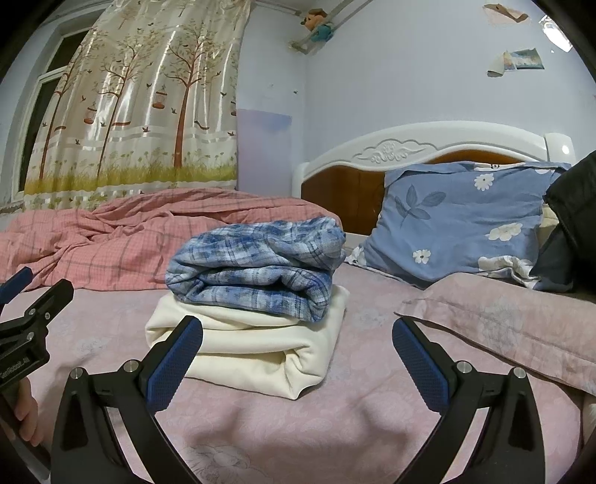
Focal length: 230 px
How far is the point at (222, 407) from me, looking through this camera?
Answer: 182mm
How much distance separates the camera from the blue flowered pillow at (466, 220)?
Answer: 484mm
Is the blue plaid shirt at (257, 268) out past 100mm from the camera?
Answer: yes
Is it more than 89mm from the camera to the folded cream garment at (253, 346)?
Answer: yes
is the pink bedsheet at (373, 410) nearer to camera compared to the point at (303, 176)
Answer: yes
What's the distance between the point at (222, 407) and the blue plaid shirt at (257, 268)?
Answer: 150mm
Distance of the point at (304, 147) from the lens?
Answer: 1437mm
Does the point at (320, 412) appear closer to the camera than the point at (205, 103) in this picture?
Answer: yes
